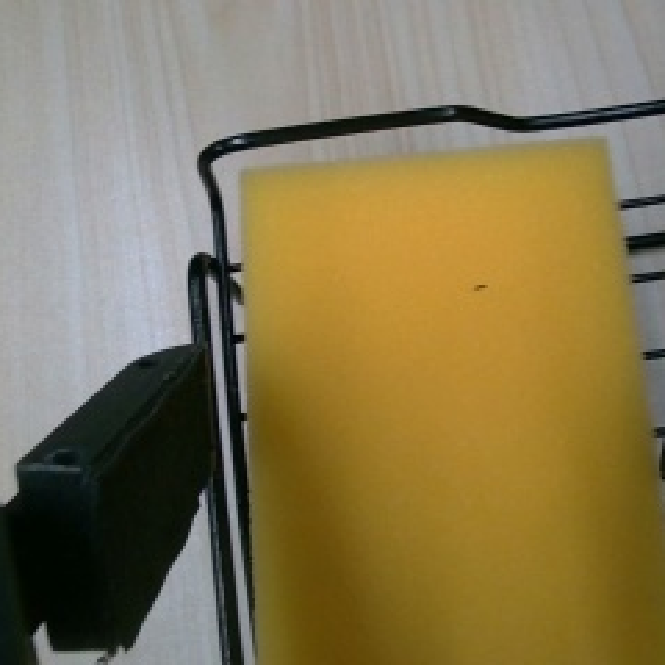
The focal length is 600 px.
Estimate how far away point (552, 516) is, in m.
0.100
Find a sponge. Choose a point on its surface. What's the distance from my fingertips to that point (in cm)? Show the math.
Where the fingertips would meet: pixel (426, 367), depth ≈ 11.2 cm
Sponge: pixel (453, 417), depth ≈ 10.3 cm
Ahead = object depth - fingertip depth = 10.3 - 11.2 = -0.9 cm
Right of the fingertips ≈ 0.4 cm
Down from the fingertips ≈ 0.8 cm
Total distance = √(ahead² + right² + down²) = √((-0.9)² + 0.4² + 0.8²) = 1.3 cm
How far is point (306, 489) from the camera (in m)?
0.102
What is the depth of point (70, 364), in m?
0.177
